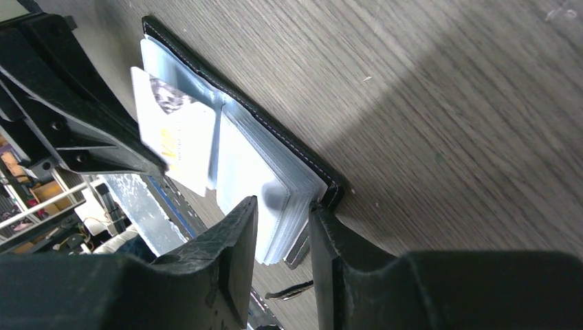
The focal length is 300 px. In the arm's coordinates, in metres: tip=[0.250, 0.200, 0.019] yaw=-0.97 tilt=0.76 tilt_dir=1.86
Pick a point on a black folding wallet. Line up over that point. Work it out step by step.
Black folding wallet: at (155, 29)
Where the gripper would land: (281, 204)
Error right in the image ≈ -0.108 m
Error up in the image ≈ 0.065 m
Image right, in the arm's axes = (cos(yaw), sin(yaw)) = (cos(-0.97), sin(-0.97)) = (0.565, -0.825)
Image up, in the arm's axes = (-sin(yaw), cos(yaw)) = (0.825, 0.565)
Move = error right * image right + error up * image up = -0.108 * (0.565, -0.825) + 0.065 * (0.825, 0.565) = (-0.007, 0.126) m
Target = tip + move = (0.250, 0.200) + (-0.007, 0.126) = (0.243, 0.326) m
Length of the move = sqrt((-0.007)^2 + 0.126^2) = 0.126 m
Lined up to begin with (within 0.02 m)? 0.126 >= 0.02, so no
